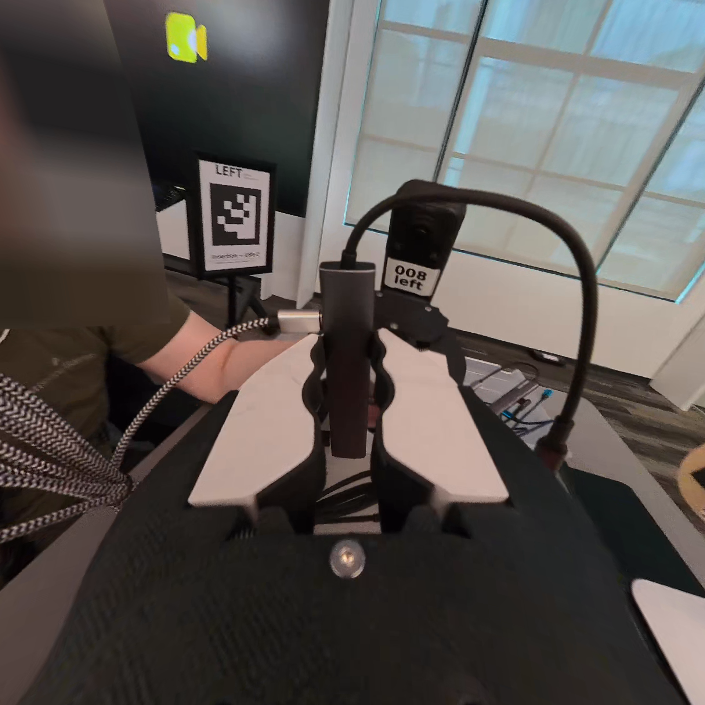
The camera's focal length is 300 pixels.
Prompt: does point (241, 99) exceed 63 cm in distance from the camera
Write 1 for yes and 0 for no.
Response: 1

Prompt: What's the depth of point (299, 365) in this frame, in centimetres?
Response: 10.4 cm.

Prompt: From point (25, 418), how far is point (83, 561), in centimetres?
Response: 26.6 cm.

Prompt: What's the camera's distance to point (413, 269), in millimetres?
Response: 218 mm.

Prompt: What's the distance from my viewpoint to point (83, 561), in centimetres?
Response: 26.9 cm.

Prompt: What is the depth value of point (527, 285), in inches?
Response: 105.0 in.

